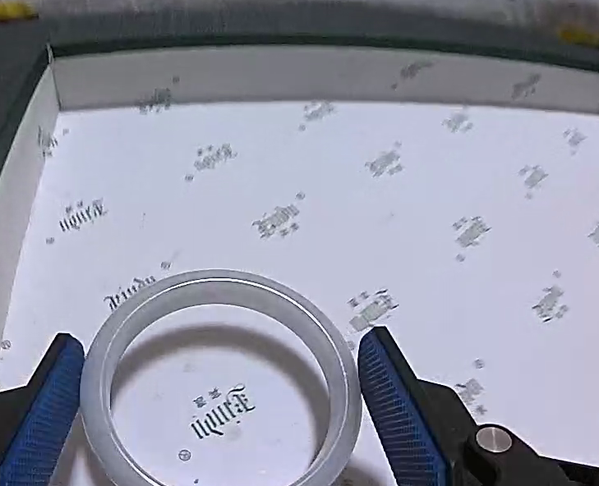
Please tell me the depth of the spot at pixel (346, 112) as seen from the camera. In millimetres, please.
Approx. 232 mm
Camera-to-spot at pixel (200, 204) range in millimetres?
Approx. 184 mm
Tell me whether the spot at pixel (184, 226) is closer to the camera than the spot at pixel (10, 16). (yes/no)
Yes
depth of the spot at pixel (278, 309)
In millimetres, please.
Approx. 132 mm
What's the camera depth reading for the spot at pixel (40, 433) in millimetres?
Approx. 80 mm
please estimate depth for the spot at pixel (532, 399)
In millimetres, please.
Approx. 146 mm
